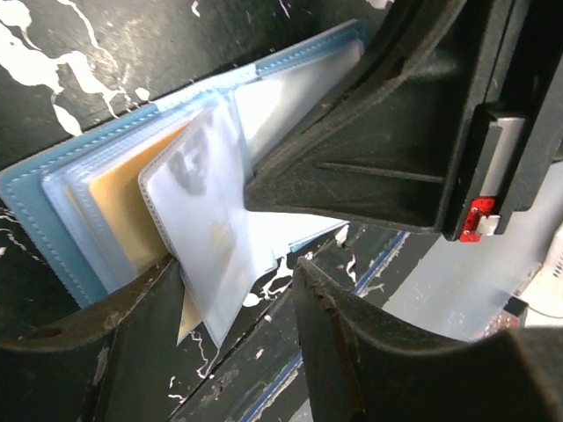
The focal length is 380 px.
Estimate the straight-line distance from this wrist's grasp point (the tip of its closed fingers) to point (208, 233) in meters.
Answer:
0.01

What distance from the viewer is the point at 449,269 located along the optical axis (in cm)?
41.6

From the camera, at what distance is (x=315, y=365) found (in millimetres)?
101

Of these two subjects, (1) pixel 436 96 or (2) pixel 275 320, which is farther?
(2) pixel 275 320

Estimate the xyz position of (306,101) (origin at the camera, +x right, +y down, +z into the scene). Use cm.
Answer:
(1.0, -4.7, 16.7)

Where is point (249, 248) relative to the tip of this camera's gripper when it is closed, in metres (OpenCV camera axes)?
(0.003, -0.002, 0.031)

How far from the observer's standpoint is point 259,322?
23.4 centimetres

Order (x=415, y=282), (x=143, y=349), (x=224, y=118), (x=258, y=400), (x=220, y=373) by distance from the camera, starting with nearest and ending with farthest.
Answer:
(x=143, y=349), (x=224, y=118), (x=220, y=373), (x=258, y=400), (x=415, y=282)

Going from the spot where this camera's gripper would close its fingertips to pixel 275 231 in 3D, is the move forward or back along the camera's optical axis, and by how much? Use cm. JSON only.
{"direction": "forward", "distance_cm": 4.2}

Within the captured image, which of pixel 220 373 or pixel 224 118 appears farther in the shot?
pixel 220 373

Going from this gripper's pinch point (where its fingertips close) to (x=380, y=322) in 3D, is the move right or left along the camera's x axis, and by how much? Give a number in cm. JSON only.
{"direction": "right", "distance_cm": 3.9}

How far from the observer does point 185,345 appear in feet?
0.63

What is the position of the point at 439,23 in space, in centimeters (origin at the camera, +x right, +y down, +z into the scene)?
(4.6, -5.5, 11.7)

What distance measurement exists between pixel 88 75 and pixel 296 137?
0.08 metres

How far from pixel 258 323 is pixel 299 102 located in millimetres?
136

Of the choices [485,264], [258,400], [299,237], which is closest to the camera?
[299,237]

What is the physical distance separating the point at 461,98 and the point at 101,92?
11.8cm

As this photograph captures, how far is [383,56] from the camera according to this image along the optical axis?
5.72 inches

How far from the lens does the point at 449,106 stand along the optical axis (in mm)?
135

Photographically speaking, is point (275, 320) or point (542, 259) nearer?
point (275, 320)

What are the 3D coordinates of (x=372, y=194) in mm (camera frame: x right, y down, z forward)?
(37, -7, 162)

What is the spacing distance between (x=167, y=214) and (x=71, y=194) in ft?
0.10

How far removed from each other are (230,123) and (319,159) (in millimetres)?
38

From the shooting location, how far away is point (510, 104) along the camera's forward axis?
0.13m

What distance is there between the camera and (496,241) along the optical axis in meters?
0.49

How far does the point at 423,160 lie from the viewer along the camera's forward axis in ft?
0.49

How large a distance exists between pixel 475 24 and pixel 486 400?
11.5cm
